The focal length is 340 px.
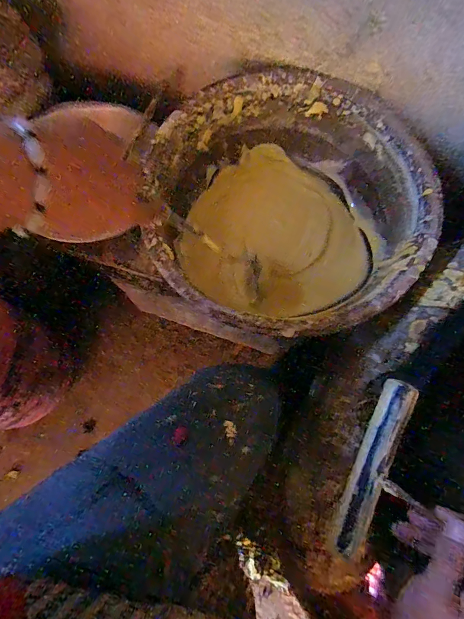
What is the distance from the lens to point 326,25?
50.4 centimetres

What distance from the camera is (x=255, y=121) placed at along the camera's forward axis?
1.963 ft

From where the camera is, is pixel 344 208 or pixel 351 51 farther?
pixel 344 208

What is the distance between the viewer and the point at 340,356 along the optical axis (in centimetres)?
49.5

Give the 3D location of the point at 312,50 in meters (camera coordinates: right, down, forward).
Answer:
(0.126, -0.405, 0.531)

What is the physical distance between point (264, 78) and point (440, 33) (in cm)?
25.0

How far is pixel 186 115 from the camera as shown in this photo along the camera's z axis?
52.6 cm

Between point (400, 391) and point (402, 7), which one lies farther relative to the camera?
point (402, 7)

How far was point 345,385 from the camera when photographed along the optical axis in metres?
0.479

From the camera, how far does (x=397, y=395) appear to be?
34.4cm

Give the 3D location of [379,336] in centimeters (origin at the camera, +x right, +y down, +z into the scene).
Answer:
(20.6, 3.7, 47.4)

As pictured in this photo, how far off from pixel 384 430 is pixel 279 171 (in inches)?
19.66

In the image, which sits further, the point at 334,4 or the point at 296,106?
the point at 296,106

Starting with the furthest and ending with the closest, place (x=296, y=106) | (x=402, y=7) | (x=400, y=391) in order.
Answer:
(x=296, y=106), (x=402, y=7), (x=400, y=391)

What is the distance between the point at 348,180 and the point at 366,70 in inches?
6.49

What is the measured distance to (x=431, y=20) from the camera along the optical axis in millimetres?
459

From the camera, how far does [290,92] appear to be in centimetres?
57.3

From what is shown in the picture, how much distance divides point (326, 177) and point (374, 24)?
221 millimetres

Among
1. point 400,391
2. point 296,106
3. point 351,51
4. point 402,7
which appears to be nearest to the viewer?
point 400,391

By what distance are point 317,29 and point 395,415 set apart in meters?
0.554

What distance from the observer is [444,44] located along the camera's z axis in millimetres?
468

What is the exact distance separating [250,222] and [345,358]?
0.313 meters

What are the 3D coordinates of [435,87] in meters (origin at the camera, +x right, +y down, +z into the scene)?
(0.304, -0.331, 0.508)
